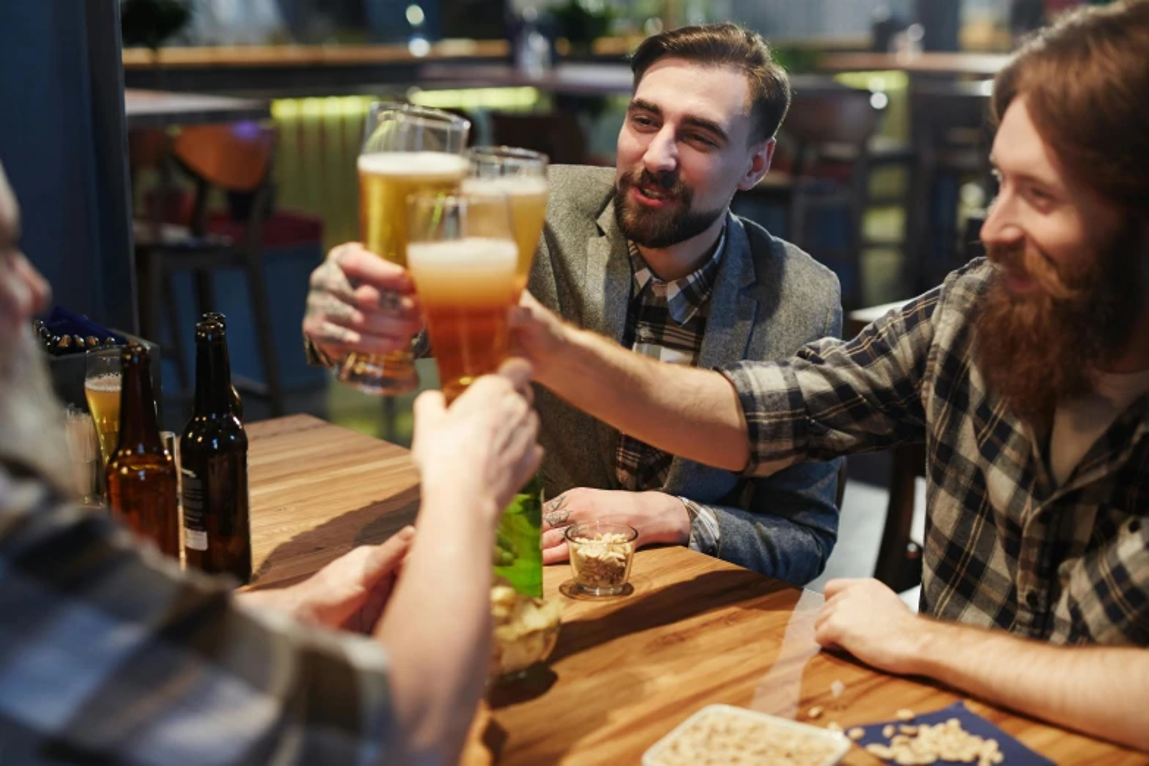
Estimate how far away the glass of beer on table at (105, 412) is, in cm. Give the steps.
Edge pixels: (105, 345), (105, 465)
Real span: about 15.9 cm
Apparent span = 465 - 345 = 120 px
Focal length: about 1280 px
Depth = focal length * real span / apparent span = 1280 * 15.9 / 120 = 169.6 cm
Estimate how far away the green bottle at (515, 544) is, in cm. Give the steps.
Edge pixels: (532, 477), (534, 598)
Real span: about 13.9 cm
Apparent span = sqrt((534 - 532)^2 + (598 - 477)^2) = 121 px
Depth = focal length * real span / apparent span = 1280 * 13.9 / 121 = 147.0 cm
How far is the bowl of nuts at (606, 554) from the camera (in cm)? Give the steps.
Edge pixels: (601, 521), (601, 597)
Real span: about 9.1 cm
Apparent span = 597 - 521 = 76 px
Depth = focal length * real span / apparent span = 1280 * 9.1 / 76 = 153.3 cm
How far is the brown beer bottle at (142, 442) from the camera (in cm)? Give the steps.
Edge pixels: (138, 344), (145, 538)
Real span: about 22.8 cm
Apparent span = sqrt((145 - 138)^2 + (538 - 344)^2) = 194 px
Depth = focal length * real span / apparent span = 1280 * 22.8 / 194 = 150.4 cm
